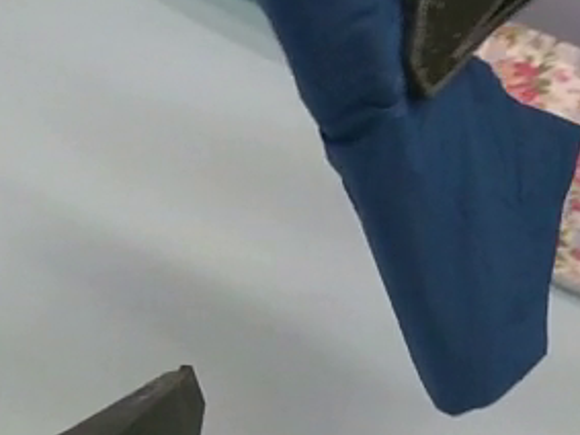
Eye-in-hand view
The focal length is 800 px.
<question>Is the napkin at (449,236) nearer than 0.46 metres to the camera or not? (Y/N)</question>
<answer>Y</answer>
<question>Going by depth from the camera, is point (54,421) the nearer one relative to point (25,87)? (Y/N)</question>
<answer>Y</answer>
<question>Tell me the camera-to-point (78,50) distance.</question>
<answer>0.725 metres</answer>
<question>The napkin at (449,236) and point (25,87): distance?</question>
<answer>0.523 metres</answer>
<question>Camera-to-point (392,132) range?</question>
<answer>0.207 metres</answer>
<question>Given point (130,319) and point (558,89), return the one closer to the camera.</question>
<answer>point (130,319)</answer>
